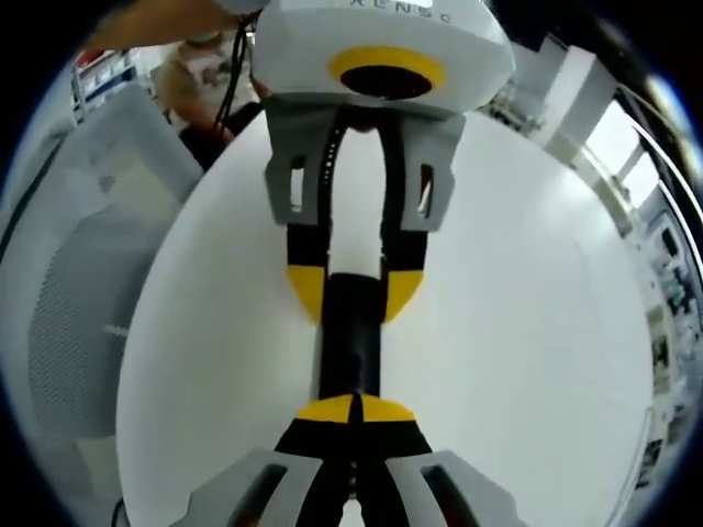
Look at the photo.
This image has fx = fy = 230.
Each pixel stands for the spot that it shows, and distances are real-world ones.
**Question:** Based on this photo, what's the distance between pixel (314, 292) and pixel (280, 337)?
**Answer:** approx. 4.5 cm

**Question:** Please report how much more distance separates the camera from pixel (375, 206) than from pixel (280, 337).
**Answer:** approx. 6.3 cm

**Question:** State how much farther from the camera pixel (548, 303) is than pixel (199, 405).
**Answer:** approx. 7.9 cm

